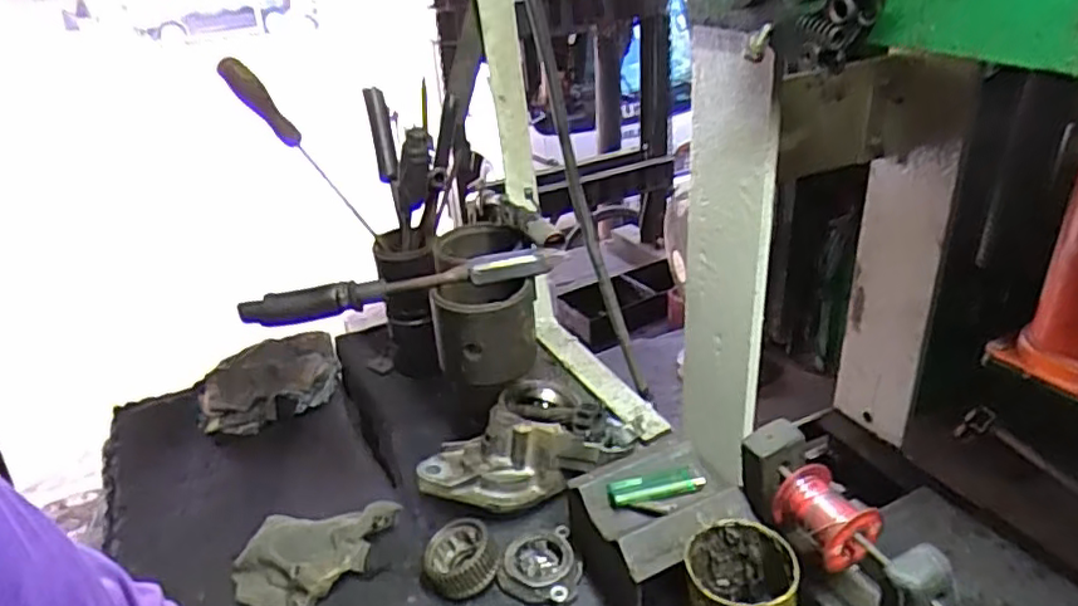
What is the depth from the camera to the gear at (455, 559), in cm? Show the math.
Edges: (461, 518), (461, 600)
True size parallel to the image plane: about 7.3 cm
Size in pixels = 600 - 518 = 82 px
Focal length: about 730 px
Depth = focal length * true size / size in pixels = 730 * 7.3 / 82 = 65.0 cm
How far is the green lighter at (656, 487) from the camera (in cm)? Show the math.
Edges: (608, 496), (705, 477)
True size parallel to the image plane: about 8.1 cm
Size in pixels = sqrt((705 - 608)^2 + (496 - 477)^2) = 99 px
Depth = focal length * true size / size in pixels = 730 * 8.1 / 99 = 59.7 cm
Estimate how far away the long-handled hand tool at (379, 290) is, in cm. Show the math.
Edges: (239, 317), (562, 259)
True size parallel to the image plane: about 28.6 cm
Size in pixels = sqrt((562 - 239)^2 + (317 - 259)^2) = 328 px
Depth = focal length * true size / size in pixels = 730 * 28.6 / 328 = 63.7 cm
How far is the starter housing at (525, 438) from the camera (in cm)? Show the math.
Edges: (436, 497), (597, 403)
True size parallel to the image plane: about 18.0 cm
Size in pixels = sqrt((597 - 436)^2 + (497 - 403)^2) = 186 px
Depth = focal length * true size / size in pixels = 730 * 18.0 / 186 = 70.6 cm
